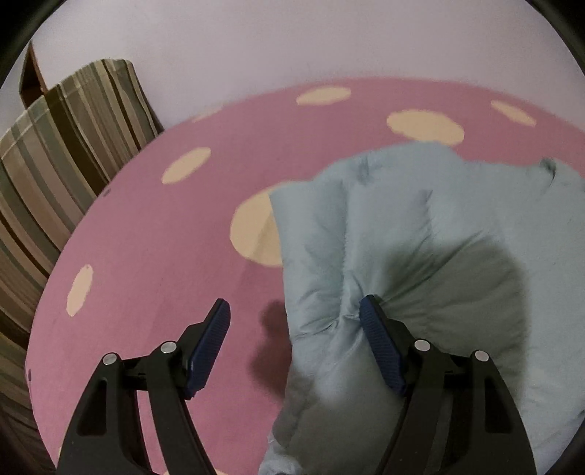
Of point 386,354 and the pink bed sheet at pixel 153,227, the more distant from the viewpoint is the pink bed sheet at pixel 153,227.
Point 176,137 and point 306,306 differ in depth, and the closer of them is point 306,306.
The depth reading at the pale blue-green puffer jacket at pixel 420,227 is 12.1 cm.
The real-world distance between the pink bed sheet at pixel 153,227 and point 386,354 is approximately 27.5 cm.
